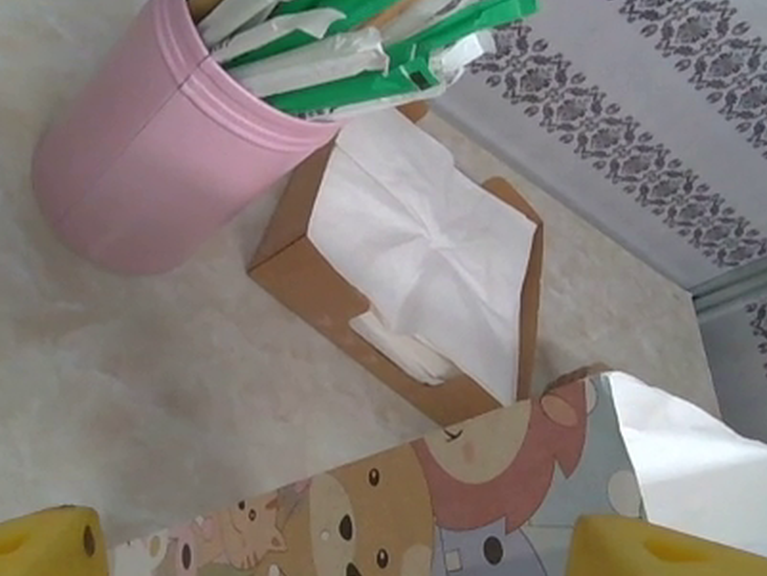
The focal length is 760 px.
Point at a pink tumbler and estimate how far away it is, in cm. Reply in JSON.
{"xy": [163, 152], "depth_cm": 33.7}
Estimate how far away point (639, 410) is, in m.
0.17
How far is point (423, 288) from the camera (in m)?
0.51
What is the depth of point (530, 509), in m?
0.17
